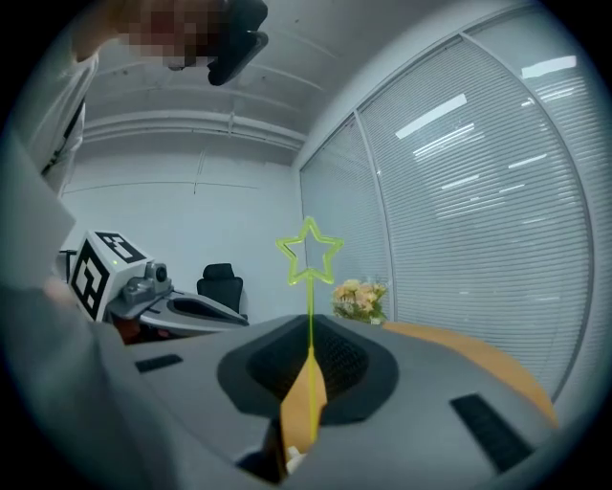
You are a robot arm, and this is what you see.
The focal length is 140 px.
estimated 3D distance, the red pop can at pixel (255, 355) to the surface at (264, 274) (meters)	Not in frame
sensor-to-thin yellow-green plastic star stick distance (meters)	1.68
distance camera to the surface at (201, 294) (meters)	1.24
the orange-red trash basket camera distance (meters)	Not found
